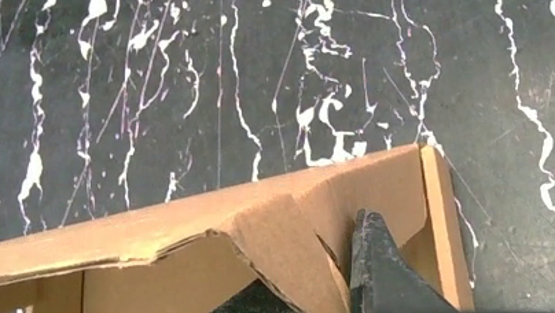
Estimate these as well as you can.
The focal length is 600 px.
What depth does the camera see the spot at <29, 308> at?
=> The spot at <29, 308> lies at roughly 28.2 cm from the camera.
Please tell me whether the spot at <150, 188> or the spot at <423, 37> is farther from the camera.
=> Between the spot at <150, 188> and the spot at <423, 37>, the one lying at greater depth is the spot at <150, 188>.
Is distance camera to the spot at <59, 47> smaller than 90 cm? True or false?
=> True
